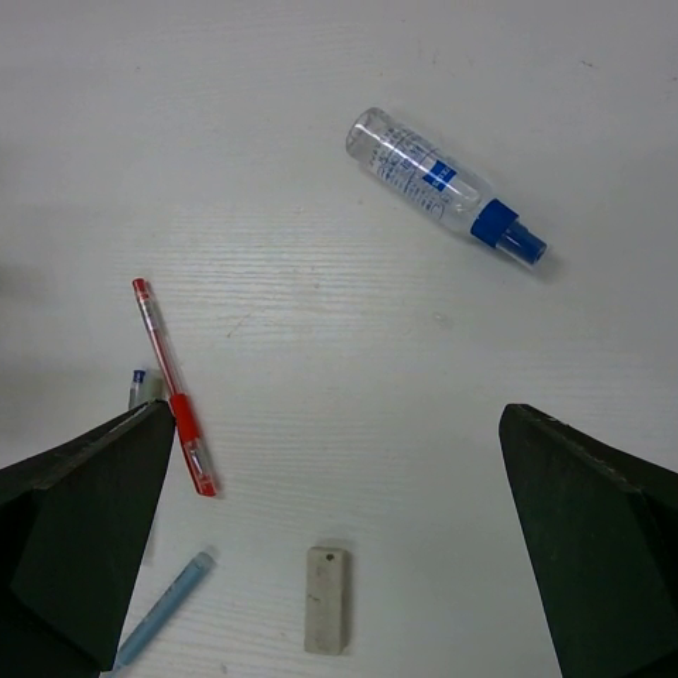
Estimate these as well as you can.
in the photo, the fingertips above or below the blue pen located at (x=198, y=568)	above
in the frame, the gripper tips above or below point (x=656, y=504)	above
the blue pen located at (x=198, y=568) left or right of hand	left
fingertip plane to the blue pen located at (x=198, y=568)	1.1 inches
